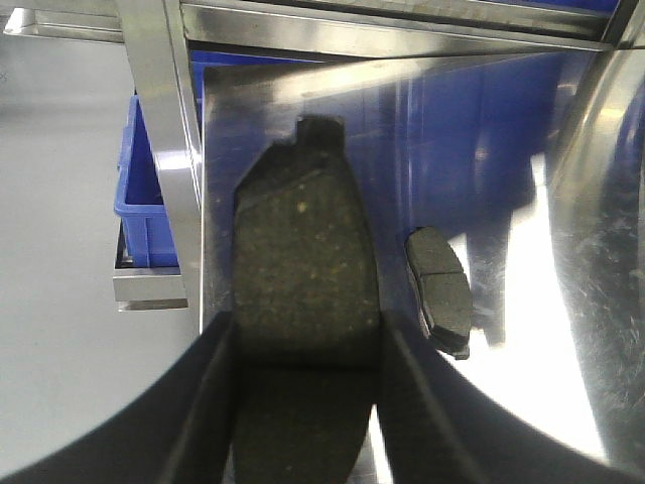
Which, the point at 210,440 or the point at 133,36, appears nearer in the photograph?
the point at 210,440

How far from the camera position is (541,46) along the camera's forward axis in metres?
0.654

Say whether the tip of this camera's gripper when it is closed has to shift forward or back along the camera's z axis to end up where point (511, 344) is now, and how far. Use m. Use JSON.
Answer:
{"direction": "forward", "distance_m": 0.219}

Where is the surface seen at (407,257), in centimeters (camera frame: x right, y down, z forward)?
(7.7, 2.9, 39.0)

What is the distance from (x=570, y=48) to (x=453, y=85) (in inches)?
8.32

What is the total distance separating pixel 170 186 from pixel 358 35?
31.9cm

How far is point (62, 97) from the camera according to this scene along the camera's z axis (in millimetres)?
1984

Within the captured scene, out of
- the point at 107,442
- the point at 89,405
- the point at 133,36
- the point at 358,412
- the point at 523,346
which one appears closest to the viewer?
the point at 107,442

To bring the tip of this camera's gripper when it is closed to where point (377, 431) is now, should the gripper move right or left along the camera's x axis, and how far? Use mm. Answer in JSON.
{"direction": "right", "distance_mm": 39}

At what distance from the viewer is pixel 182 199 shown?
708mm

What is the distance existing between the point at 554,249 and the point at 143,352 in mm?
1036

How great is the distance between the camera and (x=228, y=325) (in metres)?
0.106

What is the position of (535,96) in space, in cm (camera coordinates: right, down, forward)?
(25.7, -14.1, 56.8)

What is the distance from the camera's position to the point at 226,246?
15.28 inches

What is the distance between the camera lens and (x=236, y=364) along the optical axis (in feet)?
0.365

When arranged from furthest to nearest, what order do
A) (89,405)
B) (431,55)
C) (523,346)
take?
(89,405) > (431,55) > (523,346)

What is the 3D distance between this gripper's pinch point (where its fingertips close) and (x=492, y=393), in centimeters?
23.8

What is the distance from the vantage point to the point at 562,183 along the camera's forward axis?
46.1cm

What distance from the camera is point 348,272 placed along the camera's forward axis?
112mm

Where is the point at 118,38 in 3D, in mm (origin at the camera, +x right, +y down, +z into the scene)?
(-221, -210, 579)

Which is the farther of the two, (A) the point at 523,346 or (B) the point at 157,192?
(B) the point at 157,192

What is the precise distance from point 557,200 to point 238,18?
1.255ft

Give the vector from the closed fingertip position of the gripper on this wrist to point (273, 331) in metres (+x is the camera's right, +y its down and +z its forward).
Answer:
(-0.008, -0.005, -0.010)

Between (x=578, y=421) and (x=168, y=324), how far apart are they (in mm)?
1093

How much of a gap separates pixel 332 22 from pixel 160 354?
2.987 feet

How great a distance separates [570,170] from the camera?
47.4 cm

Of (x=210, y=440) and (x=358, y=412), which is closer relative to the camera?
(x=210, y=440)
